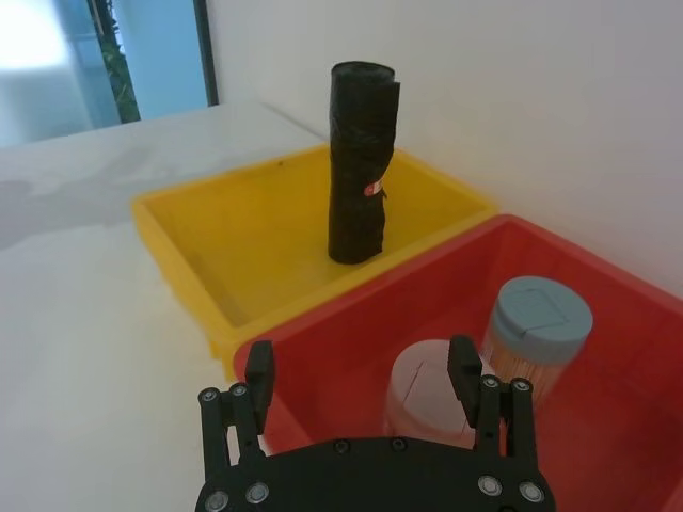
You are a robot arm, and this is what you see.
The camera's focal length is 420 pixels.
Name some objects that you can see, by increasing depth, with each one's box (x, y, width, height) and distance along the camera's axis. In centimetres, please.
- toothpick container: [481, 276, 112, 128]; 21.8 cm
- red plastic bin: [264, 215, 419, 297]; 26.0 cm
- black plastic bag roll: [329, 62, 71, 201]; 27.9 cm
- yellow plastic bin: [133, 145, 364, 234]; 39.0 cm

